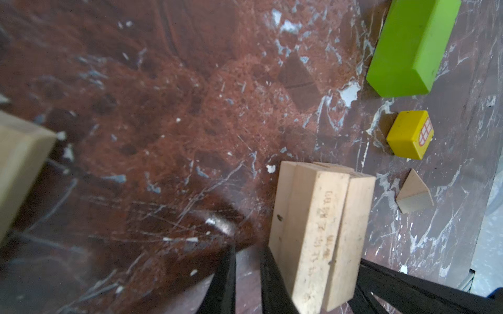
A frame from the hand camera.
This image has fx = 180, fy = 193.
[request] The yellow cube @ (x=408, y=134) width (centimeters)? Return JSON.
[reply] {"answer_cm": 3.4}
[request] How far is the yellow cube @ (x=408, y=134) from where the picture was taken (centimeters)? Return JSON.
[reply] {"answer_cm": 14.3}
